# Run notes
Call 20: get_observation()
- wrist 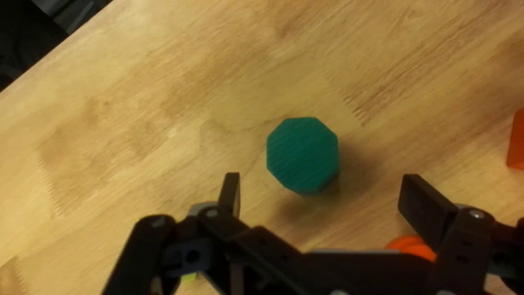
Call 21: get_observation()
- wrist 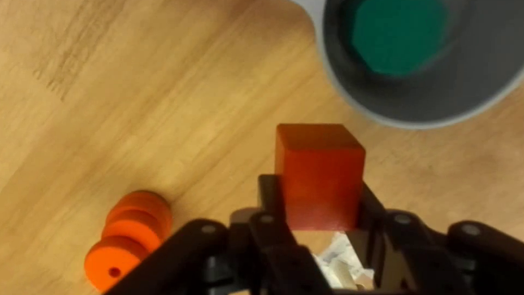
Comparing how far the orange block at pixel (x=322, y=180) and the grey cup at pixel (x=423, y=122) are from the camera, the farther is the grey cup.
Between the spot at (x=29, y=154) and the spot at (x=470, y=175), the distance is 26.5 cm.
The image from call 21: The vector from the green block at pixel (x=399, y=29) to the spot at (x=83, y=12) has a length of 15.8 cm.
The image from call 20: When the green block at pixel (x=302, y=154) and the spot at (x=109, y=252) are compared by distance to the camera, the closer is the green block at pixel (x=302, y=154).
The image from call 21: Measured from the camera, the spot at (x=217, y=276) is 11.6 cm away.
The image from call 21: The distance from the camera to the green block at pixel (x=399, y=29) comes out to 17.4 cm.
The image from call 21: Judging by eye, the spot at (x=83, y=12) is 20.8 cm from the camera.
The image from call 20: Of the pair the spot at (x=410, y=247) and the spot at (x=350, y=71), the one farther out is the spot at (x=350, y=71).
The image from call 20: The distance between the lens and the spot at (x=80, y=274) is 21.5 cm.
